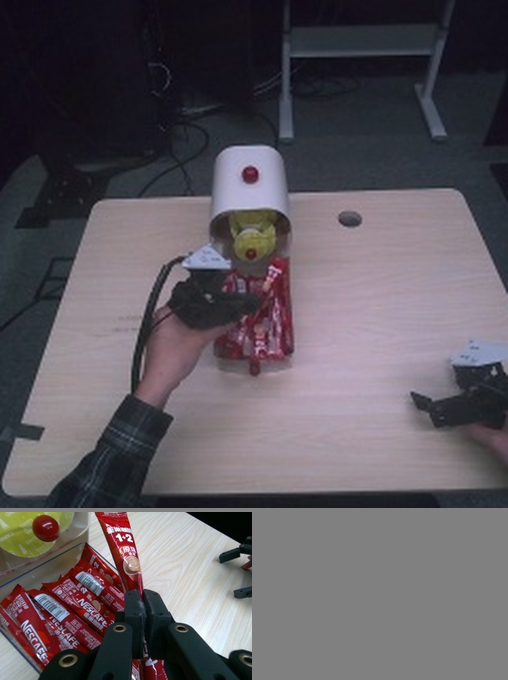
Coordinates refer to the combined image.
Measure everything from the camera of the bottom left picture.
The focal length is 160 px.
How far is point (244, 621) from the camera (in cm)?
28.0
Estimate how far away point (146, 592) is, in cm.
10.5
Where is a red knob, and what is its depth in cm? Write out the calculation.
Position in the image: (45, 528)
Edges: (45, 515), (45, 541)
Size in the image = 541 - 515 = 26 px
True size: about 1.7 cm
Distance from the camera = focal length * true size / size in the image = 160 * 1.7 / 26 = 10.5 cm
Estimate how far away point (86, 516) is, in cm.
15.8
